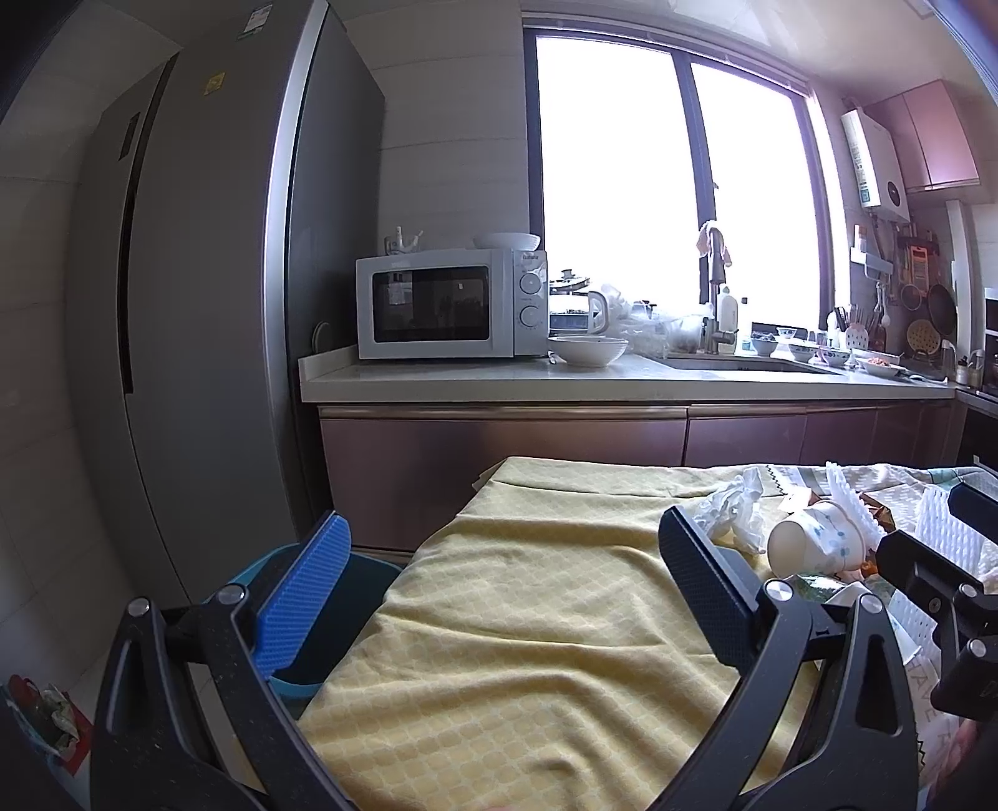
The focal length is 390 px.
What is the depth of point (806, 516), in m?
0.240
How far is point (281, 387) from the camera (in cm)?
63.0
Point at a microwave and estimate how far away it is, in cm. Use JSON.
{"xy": [455, 302], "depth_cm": 84.0}
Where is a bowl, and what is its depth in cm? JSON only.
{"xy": [580, 350], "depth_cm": 81.1}
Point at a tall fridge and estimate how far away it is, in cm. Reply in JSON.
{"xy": [226, 204], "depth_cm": 51.0}
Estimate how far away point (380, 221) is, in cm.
113.1
